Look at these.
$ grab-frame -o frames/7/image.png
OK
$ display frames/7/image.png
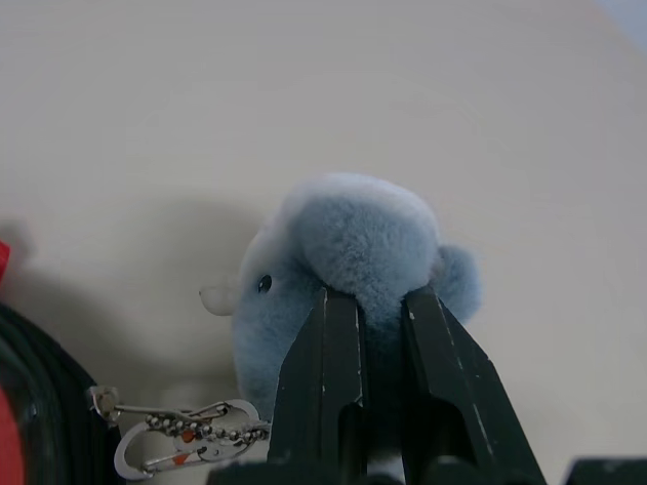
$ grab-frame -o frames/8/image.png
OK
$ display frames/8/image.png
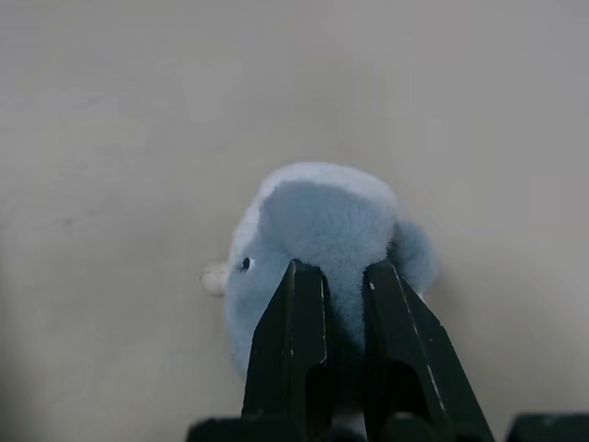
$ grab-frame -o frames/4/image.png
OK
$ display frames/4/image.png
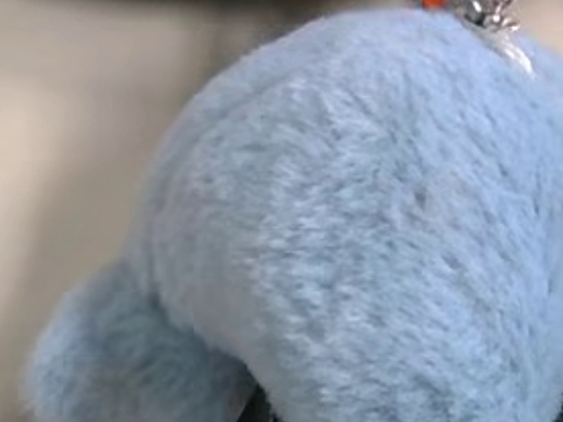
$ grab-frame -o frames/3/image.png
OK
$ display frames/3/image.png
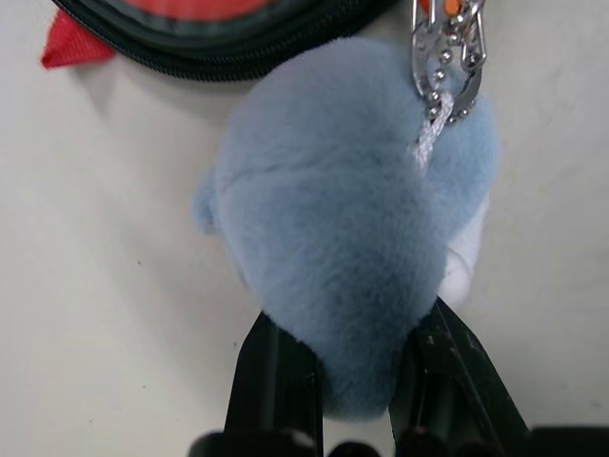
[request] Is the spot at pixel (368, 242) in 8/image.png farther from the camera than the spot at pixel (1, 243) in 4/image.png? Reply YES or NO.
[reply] NO
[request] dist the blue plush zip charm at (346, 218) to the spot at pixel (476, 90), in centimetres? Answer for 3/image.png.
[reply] 4.4 cm
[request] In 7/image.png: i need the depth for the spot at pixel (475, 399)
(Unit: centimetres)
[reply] 6.2 cm
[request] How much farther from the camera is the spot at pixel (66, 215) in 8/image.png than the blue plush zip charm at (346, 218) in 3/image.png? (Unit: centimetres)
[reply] 9.1 cm
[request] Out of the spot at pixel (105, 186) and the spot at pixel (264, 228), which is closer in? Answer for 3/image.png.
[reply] the spot at pixel (264, 228)
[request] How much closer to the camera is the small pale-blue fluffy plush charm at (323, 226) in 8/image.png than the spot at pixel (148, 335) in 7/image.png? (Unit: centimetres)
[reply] 5.0 cm
